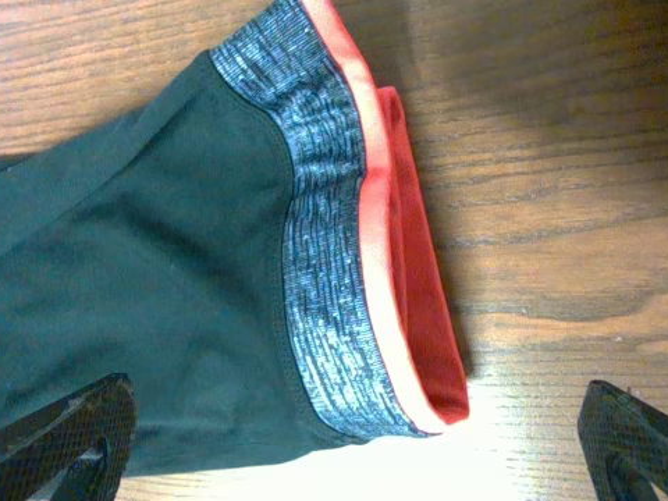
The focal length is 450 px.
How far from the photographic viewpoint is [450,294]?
20.4 cm

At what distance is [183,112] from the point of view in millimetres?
213

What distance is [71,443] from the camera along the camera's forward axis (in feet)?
0.251

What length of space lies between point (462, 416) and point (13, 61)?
0.316m

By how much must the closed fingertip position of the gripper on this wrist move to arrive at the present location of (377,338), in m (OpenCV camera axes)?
(0.010, -0.005, 0.057)

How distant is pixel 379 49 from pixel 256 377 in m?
0.161

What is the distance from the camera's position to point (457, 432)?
0.207m

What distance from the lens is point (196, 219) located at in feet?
0.714

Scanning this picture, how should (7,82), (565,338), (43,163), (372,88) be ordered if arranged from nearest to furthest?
(372,88) → (565,338) → (43,163) → (7,82)

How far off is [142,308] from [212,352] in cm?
4.6

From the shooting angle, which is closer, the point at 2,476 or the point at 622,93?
the point at 2,476

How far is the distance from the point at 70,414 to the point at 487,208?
0.170m

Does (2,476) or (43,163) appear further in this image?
(43,163)

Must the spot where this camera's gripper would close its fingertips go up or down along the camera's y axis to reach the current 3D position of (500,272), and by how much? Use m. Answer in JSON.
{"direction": "up", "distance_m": 0.025}

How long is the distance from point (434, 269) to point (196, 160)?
0.121 metres

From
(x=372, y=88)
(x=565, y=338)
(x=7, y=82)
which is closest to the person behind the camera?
(x=372, y=88)

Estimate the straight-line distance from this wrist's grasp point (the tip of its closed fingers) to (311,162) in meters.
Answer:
0.119

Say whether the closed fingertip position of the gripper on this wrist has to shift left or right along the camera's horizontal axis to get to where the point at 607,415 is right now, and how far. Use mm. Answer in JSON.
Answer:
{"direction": "right", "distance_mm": 46}

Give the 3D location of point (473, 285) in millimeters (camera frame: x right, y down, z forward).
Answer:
(63, 16, 201)

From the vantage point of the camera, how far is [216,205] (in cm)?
21.4

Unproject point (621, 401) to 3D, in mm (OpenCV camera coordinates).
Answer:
(53, 28, 80)

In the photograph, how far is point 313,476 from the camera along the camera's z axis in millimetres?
230

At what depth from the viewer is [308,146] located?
0.190 meters

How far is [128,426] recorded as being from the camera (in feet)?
0.312

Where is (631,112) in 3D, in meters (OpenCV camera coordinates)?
(0.122, -0.057, 0.178)

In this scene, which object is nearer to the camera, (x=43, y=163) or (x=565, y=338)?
(x=565, y=338)
